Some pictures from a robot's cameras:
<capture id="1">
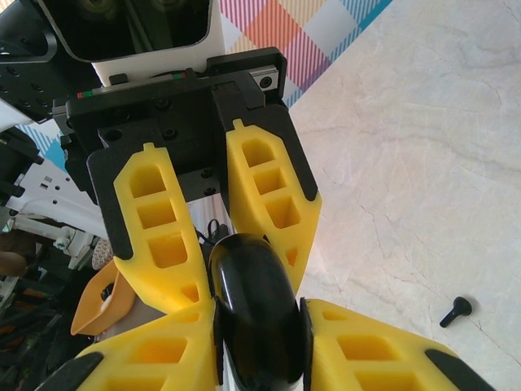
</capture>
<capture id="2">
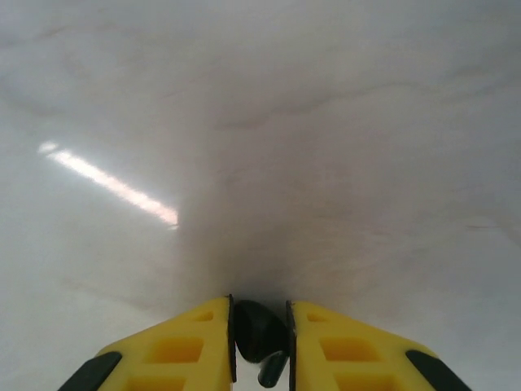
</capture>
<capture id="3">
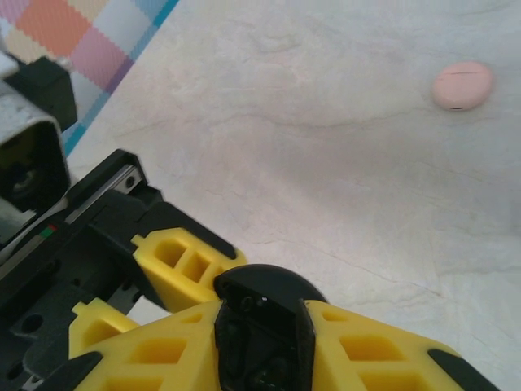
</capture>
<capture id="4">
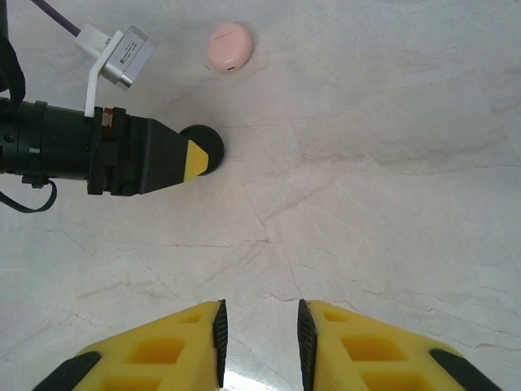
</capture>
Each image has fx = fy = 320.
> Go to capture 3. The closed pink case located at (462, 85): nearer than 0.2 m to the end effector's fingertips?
no
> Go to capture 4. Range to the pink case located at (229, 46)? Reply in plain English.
It's 0.321 m away.
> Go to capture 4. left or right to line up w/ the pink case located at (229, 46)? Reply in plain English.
left
